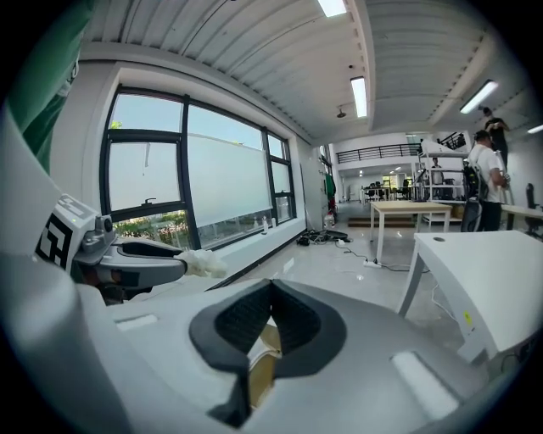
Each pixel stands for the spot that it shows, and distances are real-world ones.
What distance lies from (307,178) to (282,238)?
5.376 ft

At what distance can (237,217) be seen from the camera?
203.6 cm

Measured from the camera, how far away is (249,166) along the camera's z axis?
2202mm

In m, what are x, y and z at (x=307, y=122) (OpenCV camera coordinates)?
(0.879, -2.418, 2.791)

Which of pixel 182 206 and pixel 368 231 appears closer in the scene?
pixel 182 206

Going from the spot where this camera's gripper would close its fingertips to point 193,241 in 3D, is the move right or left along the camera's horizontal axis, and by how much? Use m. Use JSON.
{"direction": "left", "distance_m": 0.946}

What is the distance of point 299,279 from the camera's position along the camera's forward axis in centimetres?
141.4

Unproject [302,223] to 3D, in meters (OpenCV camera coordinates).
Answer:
(0.737, 0.174, 3.179)

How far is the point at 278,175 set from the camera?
2.904 metres

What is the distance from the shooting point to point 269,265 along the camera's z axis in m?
1.841

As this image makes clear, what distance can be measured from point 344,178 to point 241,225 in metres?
4.291

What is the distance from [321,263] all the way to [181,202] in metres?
1.974

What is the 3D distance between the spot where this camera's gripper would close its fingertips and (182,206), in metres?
1.580

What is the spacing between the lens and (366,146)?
3.464 meters

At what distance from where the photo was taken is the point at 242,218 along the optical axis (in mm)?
2122

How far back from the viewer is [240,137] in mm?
2047

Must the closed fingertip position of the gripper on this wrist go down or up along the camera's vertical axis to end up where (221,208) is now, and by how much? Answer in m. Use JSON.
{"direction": "up", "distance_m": 0.175}

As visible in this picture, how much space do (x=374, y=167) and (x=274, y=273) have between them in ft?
15.082

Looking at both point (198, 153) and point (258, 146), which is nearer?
point (198, 153)

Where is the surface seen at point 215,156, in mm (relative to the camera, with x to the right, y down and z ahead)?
(-840, -870, 1655)

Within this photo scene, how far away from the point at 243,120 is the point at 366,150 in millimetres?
4026

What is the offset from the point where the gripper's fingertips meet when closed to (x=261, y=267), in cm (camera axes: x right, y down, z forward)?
(-16.5, 70.6, 171.6)

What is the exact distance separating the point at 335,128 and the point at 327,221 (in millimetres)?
2751

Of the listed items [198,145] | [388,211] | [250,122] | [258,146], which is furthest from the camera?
[258,146]

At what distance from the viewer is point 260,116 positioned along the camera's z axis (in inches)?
79.15

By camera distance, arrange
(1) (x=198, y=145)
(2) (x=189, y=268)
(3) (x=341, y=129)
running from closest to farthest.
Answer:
(2) (x=189, y=268)
(1) (x=198, y=145)
(3) (x=341, y=129)

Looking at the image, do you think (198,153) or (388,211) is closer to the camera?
(388,211)
